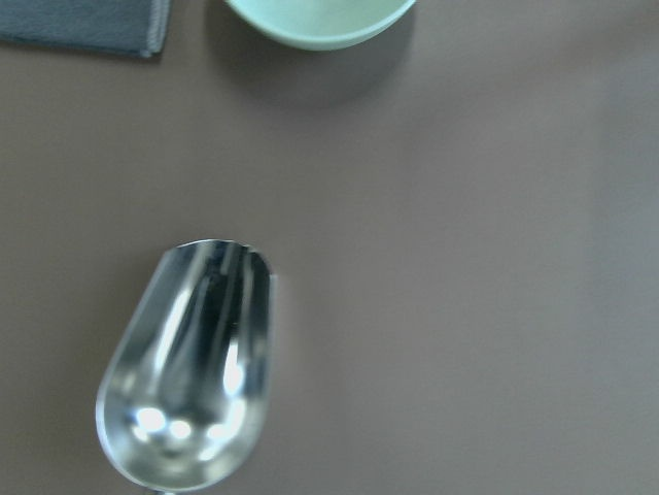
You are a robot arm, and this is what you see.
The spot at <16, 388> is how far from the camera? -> 31.1cm
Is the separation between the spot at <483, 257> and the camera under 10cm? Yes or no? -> no
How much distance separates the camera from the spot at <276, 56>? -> 28.8cm
